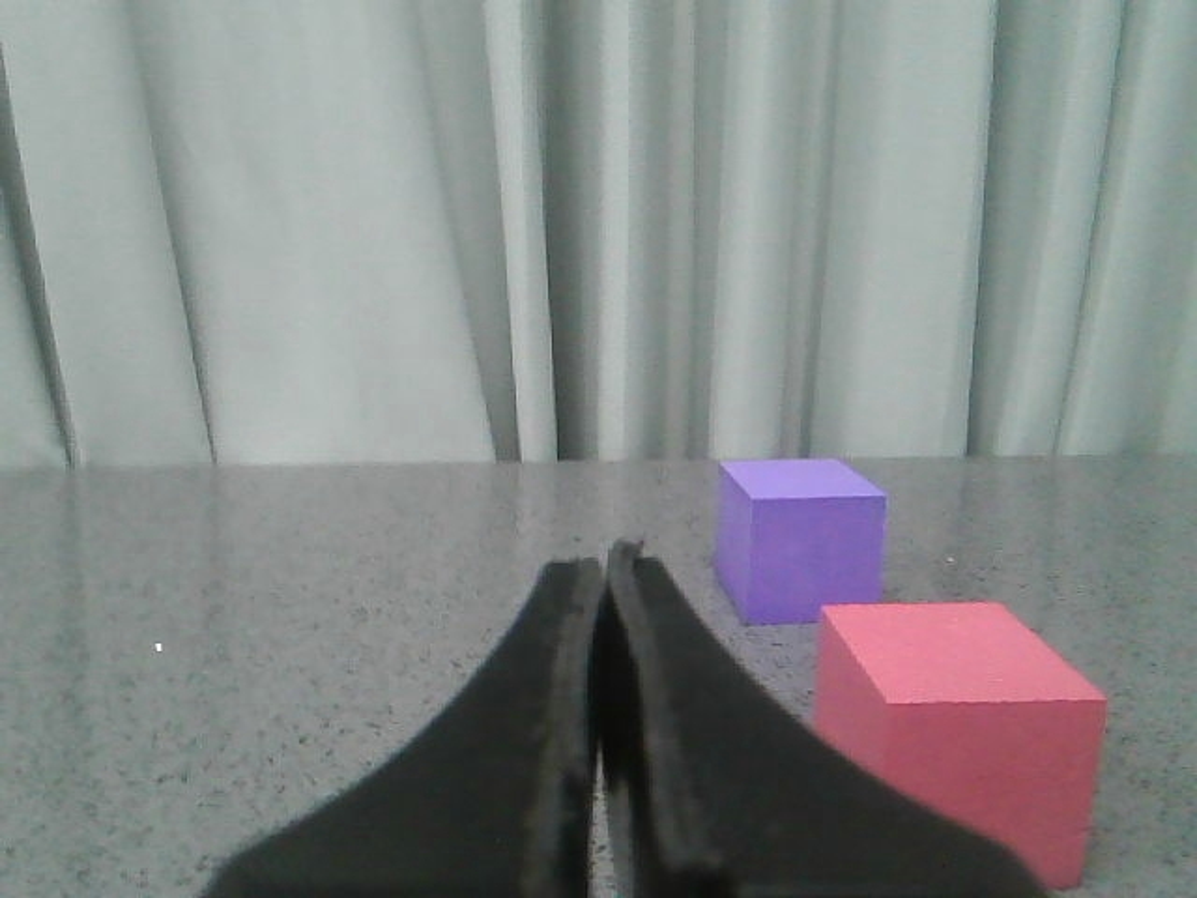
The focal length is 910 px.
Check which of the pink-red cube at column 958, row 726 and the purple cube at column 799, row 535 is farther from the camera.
purple cube
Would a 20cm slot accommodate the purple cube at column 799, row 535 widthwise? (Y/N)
Y
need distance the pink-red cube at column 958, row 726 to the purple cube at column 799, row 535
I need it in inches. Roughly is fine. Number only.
6
